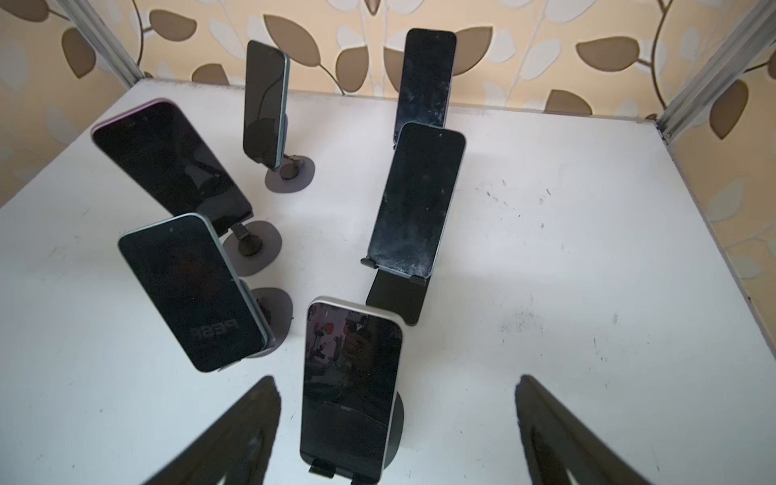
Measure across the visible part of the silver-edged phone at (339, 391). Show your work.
True size ≈ 7.5 cm
Edge pixels: (303, 389), (398, 395)
Size in pixels = √((398 - 303)² + (395 - 389)²) = 95 px
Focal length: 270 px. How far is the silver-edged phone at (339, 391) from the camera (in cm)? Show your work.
Depth = focal length · true size / size in pixels = 270 · 7.5 / 95 = 21.3 cm
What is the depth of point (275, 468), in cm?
27.1
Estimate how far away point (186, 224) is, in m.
0.240
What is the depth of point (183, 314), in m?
0.258
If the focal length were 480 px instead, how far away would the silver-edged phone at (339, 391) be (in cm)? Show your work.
Depth = focal length · true size / size in pixels = 480 · 7.5 / 95 = 37.9 cm
